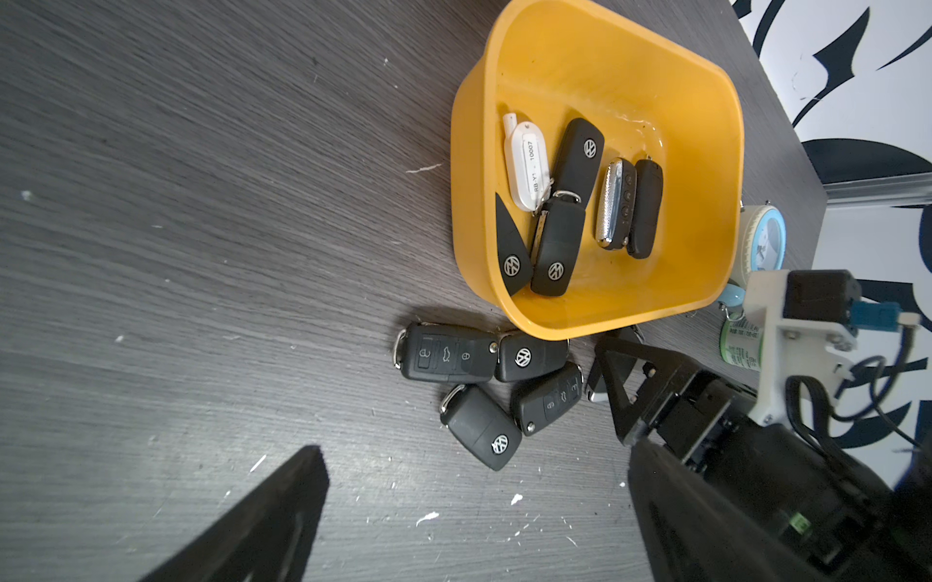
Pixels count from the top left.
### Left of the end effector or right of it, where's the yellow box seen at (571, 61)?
right

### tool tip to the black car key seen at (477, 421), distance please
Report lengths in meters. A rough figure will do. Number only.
0.13

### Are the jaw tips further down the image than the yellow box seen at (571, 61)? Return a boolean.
True

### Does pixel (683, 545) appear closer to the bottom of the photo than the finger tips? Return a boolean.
True

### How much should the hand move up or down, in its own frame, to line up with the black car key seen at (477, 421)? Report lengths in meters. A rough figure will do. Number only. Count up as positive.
-0.09

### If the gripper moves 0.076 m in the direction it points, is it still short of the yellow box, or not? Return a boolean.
True

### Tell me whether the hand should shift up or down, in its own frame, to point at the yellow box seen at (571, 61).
up

